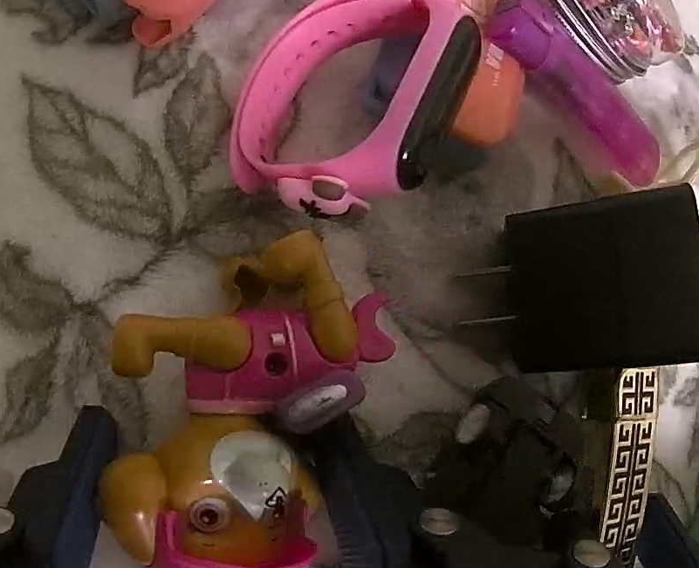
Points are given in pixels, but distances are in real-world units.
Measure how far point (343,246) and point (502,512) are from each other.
Measured point to point, point (343,246) and point (502,512) are 74 mm apart.
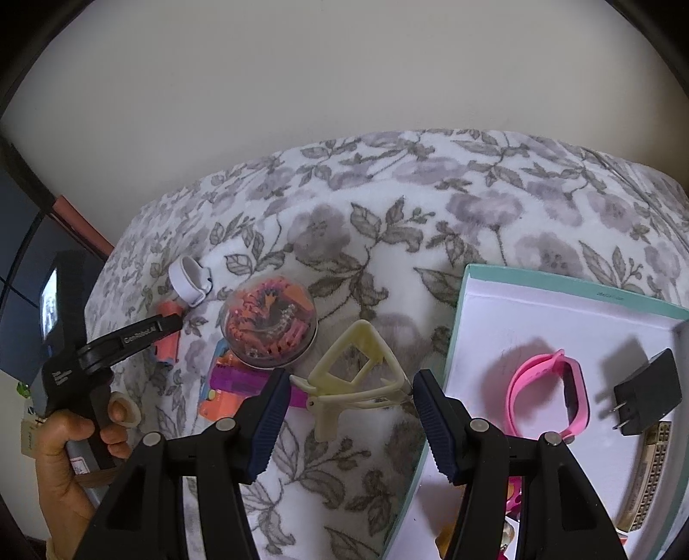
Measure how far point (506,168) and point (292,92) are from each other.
Measured point to point, point (506,168) and point (292,92) are 305 mm apart.
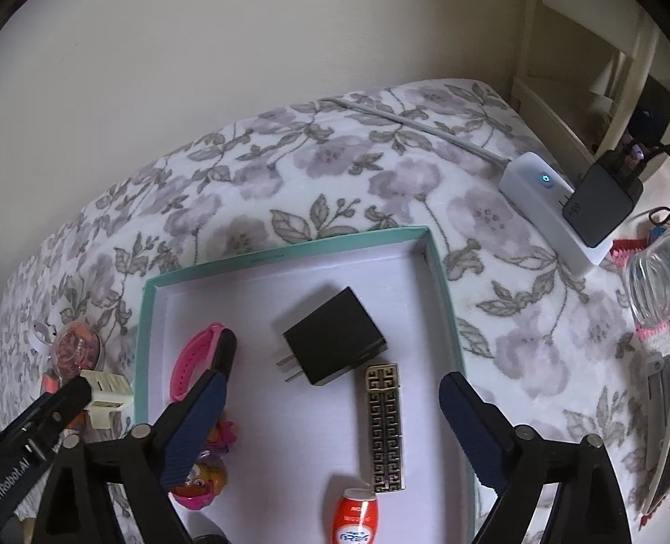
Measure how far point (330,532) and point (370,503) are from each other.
Measured point to point, point (330,532) and point (370,503) are 45 mm apart.
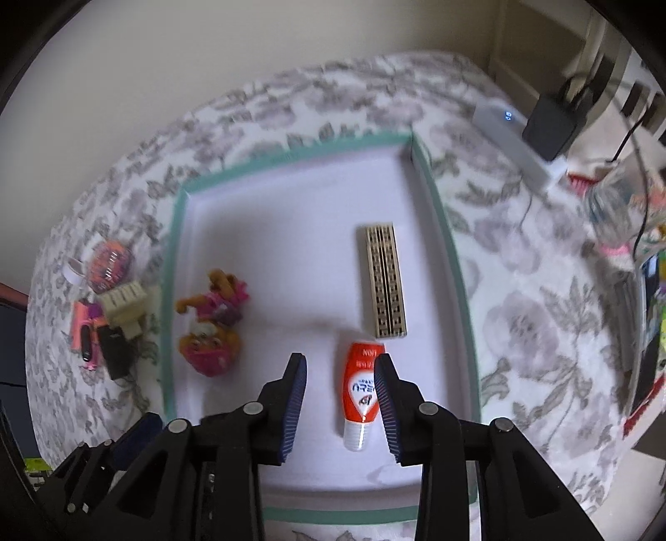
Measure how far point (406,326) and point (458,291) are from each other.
Measured point to point, point (406,326) and point (458,291) are 44 mm apart.
